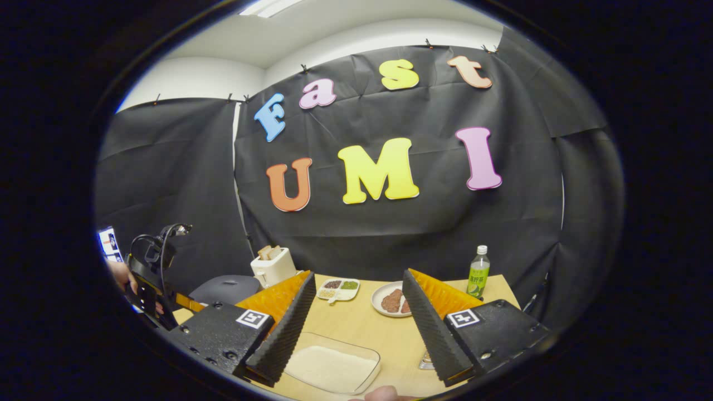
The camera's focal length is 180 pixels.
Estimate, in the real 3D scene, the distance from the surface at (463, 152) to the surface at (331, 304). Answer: 86.4 cm
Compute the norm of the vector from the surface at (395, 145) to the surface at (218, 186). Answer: 105.8 cm
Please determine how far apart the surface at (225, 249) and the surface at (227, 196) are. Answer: 38.9 cm
